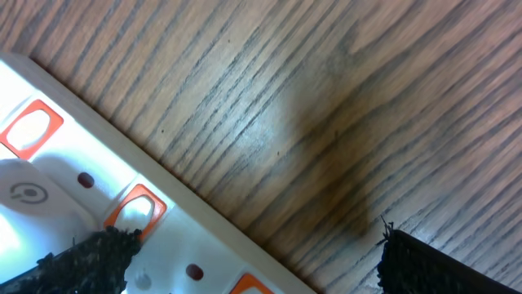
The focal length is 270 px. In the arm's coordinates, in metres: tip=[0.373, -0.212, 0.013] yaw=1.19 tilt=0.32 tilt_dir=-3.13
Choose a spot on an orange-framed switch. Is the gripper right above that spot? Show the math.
Orange-framed switch: pixel (26, 151)
Going straight down, the gripper lands at: (265, 216)
Gap right in the picture ≈ -0.091 m
Gap up in the picture ≈ 0.030 m
Picture right, in the arm's axes = (cos(yaw), sin(yaw)) = (cos(1.19), sin(1.19)) = (0.372, 0.928)
Picture up, in the arm's axes = (-sin(yaw), cos(yaw)) = (-0.928, 0.372)
Move = gap right · picture right + gap up · picture up = -0.091 · (0.372, 0.928) + 0.030 · (-0.928, 0.372) = (-0.062, -0.073) m
Goal = tip + move = (0.373, -0.212) + (-0.062, -0.073) = (0.311, -0.285) m
Length of the move = √((-0.062)² + (-0.073)²) = 0.096 m
Lined up (within 0.02 m)? 0.096 ≥ 0.02, so no
